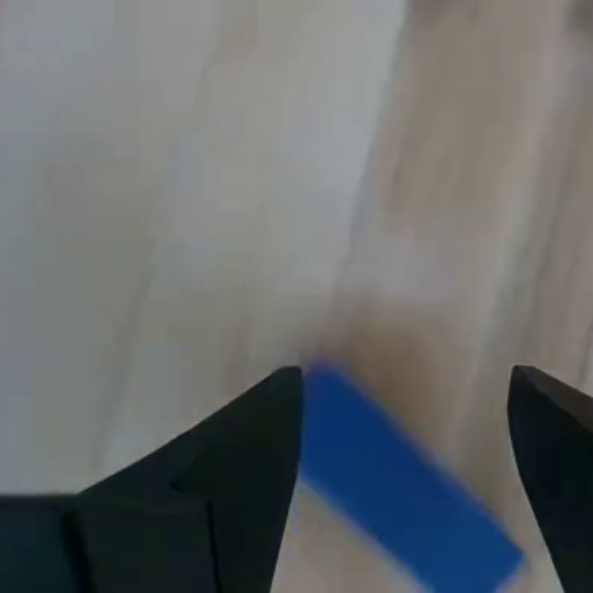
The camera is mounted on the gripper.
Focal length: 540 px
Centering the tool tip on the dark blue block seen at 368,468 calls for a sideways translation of 8 mm left.
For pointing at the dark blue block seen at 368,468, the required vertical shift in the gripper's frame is down.
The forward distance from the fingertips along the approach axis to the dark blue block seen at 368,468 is 8 mm.
